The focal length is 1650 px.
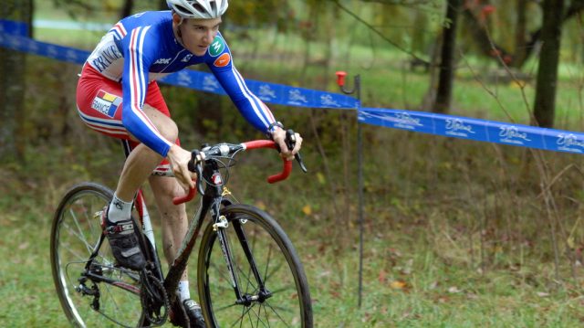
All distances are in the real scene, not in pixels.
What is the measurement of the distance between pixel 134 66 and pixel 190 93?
43.6ft

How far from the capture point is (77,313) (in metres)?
10.1

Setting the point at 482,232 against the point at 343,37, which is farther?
the point at 343,37

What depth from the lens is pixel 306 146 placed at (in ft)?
57.0

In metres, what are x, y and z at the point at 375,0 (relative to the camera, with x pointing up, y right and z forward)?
(1.63, 0.83, 16.44)

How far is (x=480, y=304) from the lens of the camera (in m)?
10.6

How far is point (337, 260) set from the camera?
1217 centimetres

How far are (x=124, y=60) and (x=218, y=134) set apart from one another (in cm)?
1228

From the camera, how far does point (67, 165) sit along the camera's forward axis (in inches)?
714

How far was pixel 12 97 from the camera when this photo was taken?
16797 millimetres

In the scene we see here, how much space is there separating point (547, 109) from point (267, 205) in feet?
9.39

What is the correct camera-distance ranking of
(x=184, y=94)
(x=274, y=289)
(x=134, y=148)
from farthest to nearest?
(x=184, y=94)
(x=274, y=289)
(x=134, y=148)

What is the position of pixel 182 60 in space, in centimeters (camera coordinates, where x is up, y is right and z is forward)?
(52, -55, 830)

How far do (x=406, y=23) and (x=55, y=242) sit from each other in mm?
12803

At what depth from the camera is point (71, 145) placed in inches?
770

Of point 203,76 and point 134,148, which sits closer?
point 134,148

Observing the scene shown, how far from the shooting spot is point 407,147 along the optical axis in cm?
1655

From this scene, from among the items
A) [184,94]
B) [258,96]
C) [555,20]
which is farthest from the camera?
[184,94]

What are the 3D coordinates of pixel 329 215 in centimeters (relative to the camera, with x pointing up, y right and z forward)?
(-47, 35, 1527)

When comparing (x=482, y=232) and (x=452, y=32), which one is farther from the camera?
(x=452, y=32)

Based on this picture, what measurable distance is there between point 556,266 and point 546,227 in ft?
4.72

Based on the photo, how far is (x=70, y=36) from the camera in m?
38.6

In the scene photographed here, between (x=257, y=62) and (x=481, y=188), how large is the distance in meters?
11.4
